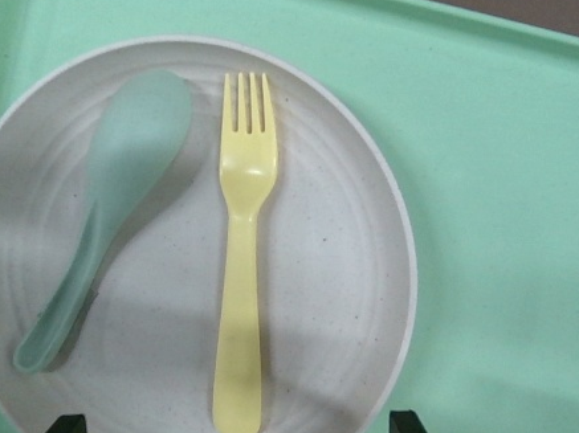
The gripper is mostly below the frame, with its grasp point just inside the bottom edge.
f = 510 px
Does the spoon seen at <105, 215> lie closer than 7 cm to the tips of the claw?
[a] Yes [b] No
[b]
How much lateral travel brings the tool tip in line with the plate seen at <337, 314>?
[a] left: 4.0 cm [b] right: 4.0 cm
[b]
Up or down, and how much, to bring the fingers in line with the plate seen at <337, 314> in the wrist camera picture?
up: 1.8 cm
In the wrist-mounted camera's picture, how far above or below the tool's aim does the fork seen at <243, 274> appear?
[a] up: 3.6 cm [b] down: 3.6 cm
[a]
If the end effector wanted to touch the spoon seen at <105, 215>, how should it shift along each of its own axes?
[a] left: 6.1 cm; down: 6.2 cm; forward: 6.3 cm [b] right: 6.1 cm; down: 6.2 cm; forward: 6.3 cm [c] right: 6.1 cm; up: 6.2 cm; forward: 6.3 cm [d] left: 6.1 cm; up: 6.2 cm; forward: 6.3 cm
[d]
